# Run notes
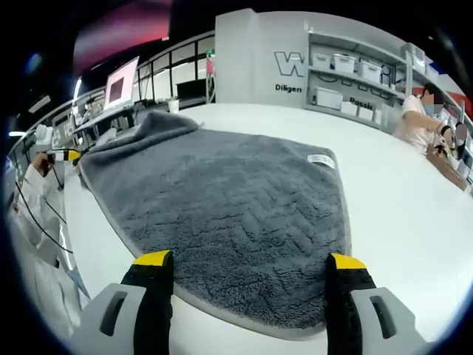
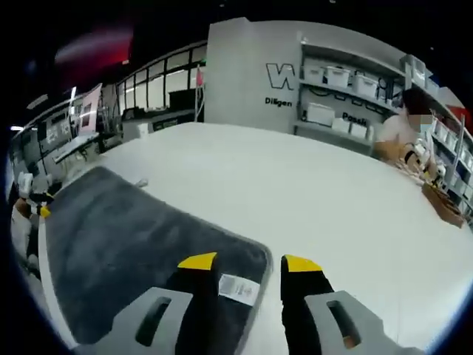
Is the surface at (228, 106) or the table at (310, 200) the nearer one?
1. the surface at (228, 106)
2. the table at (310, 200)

2.

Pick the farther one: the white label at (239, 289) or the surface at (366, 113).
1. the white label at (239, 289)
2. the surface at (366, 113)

2.

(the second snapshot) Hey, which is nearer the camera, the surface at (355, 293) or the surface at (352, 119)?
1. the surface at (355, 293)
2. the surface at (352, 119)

1.

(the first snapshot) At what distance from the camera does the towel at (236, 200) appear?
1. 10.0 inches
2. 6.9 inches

2.

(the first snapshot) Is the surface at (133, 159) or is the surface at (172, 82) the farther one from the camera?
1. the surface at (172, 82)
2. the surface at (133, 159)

1.

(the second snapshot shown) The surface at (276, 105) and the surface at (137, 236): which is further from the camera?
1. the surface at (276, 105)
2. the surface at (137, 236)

1.

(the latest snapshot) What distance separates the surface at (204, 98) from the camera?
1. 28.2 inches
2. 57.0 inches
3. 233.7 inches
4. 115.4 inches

4.

